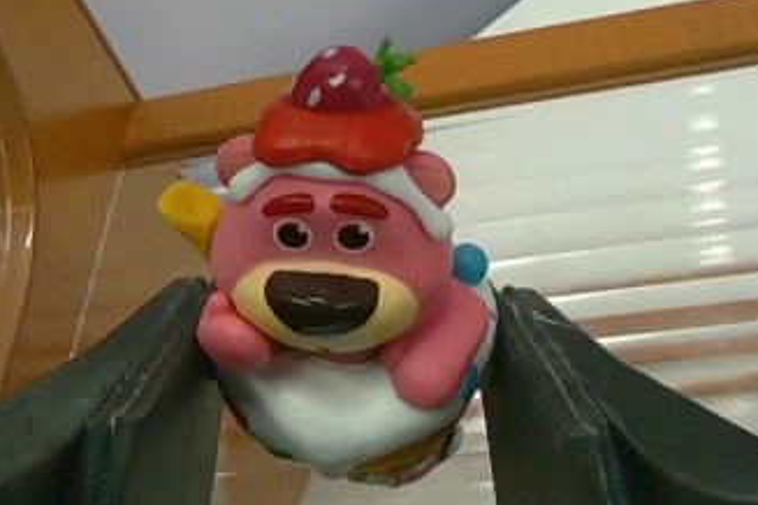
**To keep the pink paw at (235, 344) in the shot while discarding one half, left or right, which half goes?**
right

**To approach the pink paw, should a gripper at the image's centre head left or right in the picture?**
left

